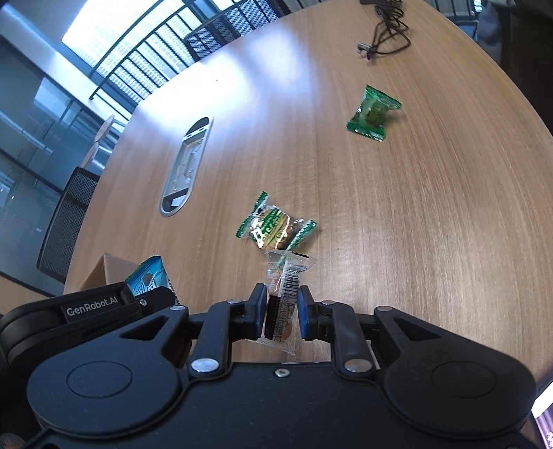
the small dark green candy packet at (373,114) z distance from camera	10.8 inches
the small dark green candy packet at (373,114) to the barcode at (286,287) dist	9.6 inches
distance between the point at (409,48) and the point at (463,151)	9.6 inches
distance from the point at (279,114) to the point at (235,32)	28.8 inches
